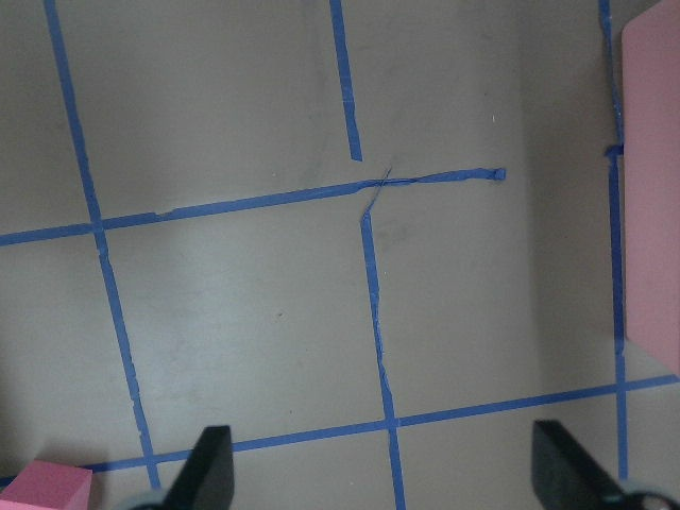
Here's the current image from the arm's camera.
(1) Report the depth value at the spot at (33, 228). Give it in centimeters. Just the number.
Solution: 45.8
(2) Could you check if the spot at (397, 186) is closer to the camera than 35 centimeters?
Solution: no
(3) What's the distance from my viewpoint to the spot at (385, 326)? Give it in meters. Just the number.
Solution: 0.484
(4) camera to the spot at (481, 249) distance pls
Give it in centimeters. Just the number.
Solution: 47.5
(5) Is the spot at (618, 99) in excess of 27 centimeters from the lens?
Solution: yes
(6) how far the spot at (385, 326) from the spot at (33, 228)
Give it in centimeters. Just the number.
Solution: 34.3
